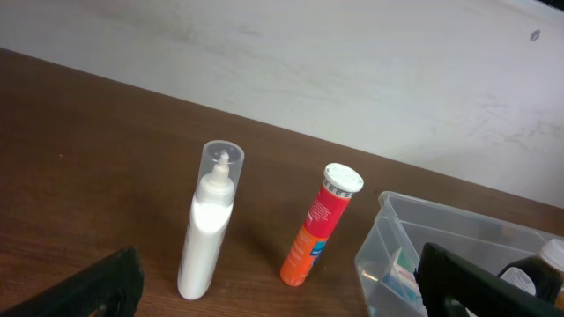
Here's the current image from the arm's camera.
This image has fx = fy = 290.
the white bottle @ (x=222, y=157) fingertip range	11.7 cm
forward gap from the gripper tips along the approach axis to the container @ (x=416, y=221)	19.2 cm
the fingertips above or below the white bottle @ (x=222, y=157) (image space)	below
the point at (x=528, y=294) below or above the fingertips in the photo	below
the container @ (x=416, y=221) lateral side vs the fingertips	right
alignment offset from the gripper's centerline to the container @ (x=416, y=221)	right: 15.3 cm and down: 13.6 cm
